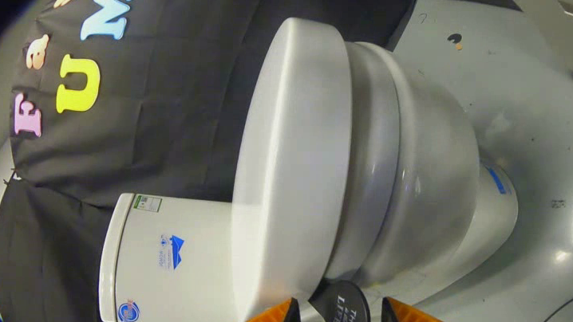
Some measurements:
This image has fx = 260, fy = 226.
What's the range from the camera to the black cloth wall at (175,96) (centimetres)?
around 96.1 cm

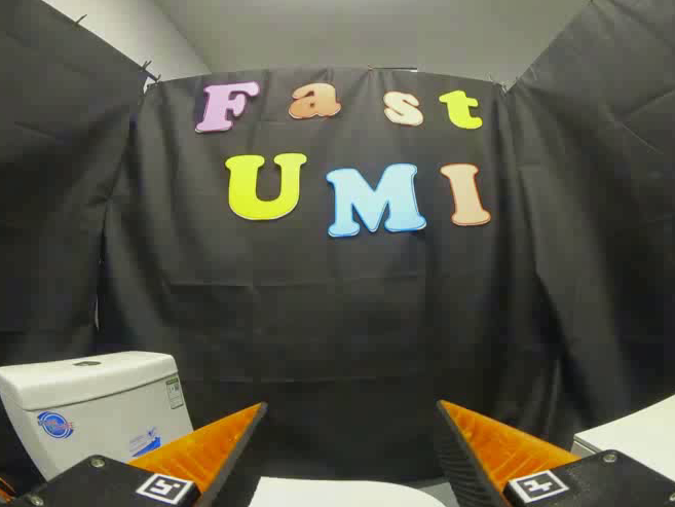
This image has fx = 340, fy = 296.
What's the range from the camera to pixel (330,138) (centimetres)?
around 134.9 cm

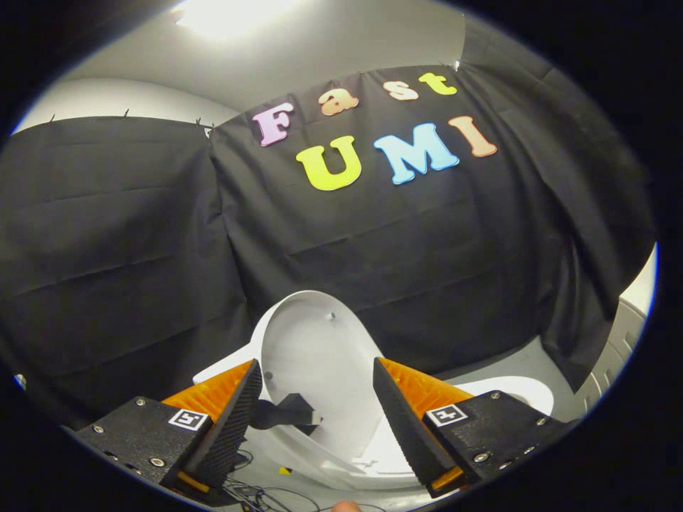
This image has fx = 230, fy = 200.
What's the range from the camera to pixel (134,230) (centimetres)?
around 66.6 cm

